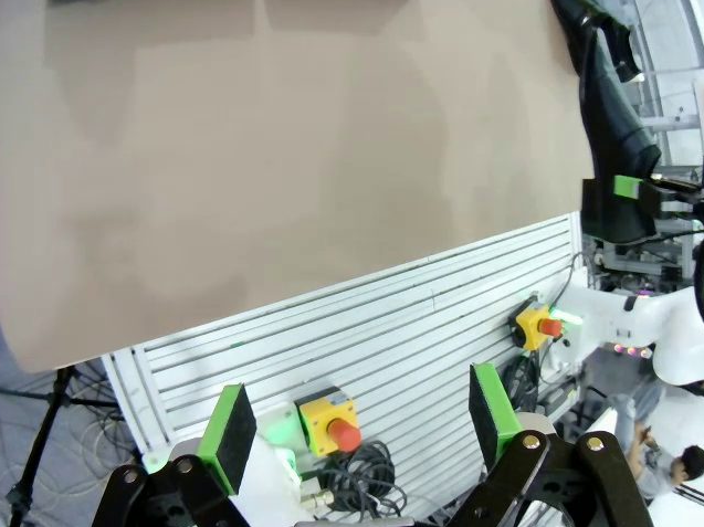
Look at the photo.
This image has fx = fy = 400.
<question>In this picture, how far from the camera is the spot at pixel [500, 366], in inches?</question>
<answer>Around 32.2 in.</answer>
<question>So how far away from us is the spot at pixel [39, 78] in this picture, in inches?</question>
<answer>Close to 10.3 in.</answer>
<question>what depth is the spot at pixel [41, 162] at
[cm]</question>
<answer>The camera is 27.6 cm from the spot at pixel [41, 162].</answer>
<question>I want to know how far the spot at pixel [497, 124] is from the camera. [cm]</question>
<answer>Close to 54.9 cm.</answer>
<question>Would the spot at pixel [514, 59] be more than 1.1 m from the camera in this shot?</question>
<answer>No.</answer>
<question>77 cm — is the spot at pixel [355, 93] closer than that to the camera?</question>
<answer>Yes.</answer>
